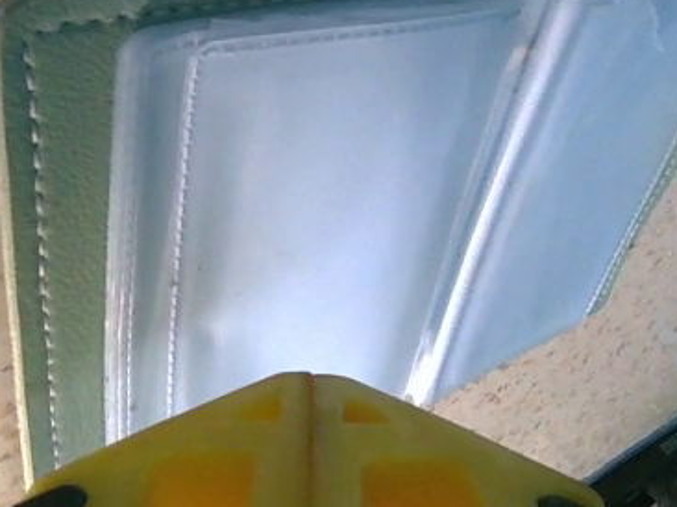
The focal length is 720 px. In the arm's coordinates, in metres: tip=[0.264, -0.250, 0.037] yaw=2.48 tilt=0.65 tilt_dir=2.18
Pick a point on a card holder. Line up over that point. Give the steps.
Card holder: pixel (378, 171)
Spot straight below the gripper: (232, 317)
Offset right in the image ≈ 0.027 m
Offset up in the image ≈ 0.014 m
Image right, in the arm's axes = (cos(yaw), sin(yaw)) = (cos(2.48), sin(2.48)) = (-0.789, 0.614)
Image up, in the arm's axes = (-sin(yaw), cos(yaw)) = (-0.614, -0.789)
Move = offset right × image right + offset up × image up = 0.027 × (-0.789, 0.614) + 0.014 × (-0.614, -0.789) = (-0.030, 0.006) m
New position = tip + move = (0.264, -0.250) + (-0.030, 0.006) = (0.234, -0.244) m
Distance to move = √((-0.030)² + 0.006²) = 0.031 m
Lined up already (within 0.02 m)? 0.031 ≥ 0.02, so no
